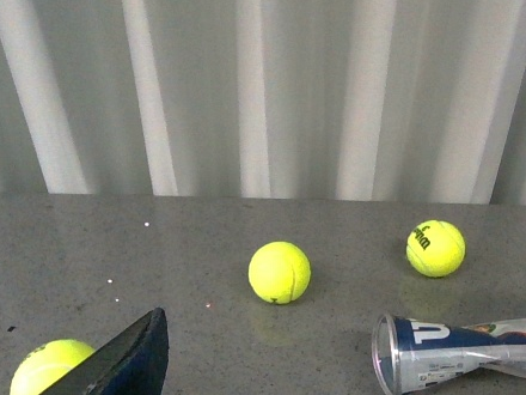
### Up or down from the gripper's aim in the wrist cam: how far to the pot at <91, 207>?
There isn't a pot in this view.

### At which pixel can you see the can, and how far away, in mm?
<477, 346>, 380 millimeters

